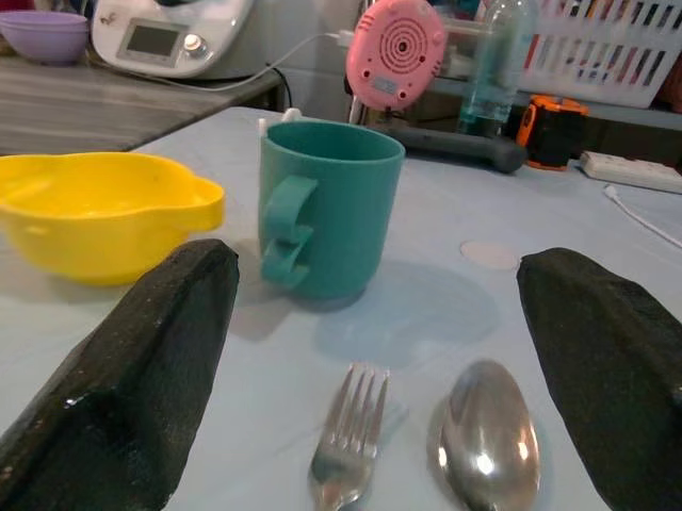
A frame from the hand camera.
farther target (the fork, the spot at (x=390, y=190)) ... spot at (x=390, y=190)
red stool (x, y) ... Not in view.
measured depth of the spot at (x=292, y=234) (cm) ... 21.3
